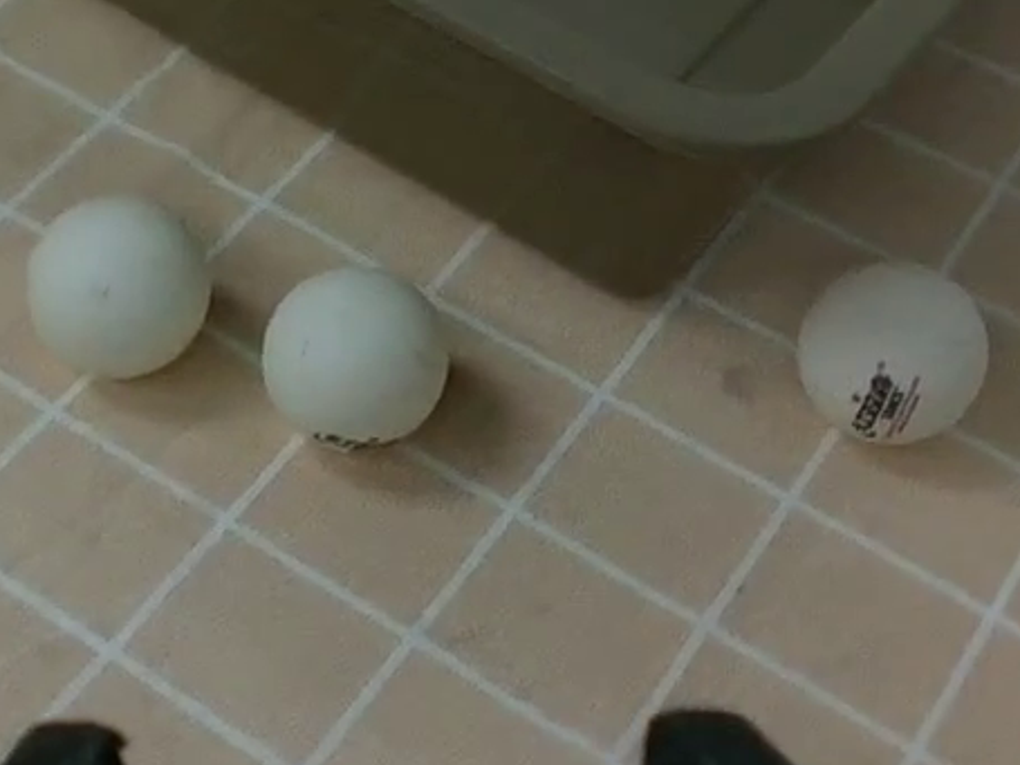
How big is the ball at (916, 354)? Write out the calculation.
Real size ≈ 3.9 cm
Opposite edges: (799, 354), (987, 354)
Size in the image = 987 - 799 = 188 px
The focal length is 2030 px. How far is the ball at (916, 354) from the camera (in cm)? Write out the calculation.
Depth = focal length · real size / size in the image = 2030 · 3.9 / 188 = 42.1 cm
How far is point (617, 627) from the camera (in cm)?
42.4
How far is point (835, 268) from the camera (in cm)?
49.2
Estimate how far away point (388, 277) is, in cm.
43.5
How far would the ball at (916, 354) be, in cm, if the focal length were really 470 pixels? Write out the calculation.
Depth = focal length · real size / size in the image = 470 · 3.9 / 188 = 9.8 cm
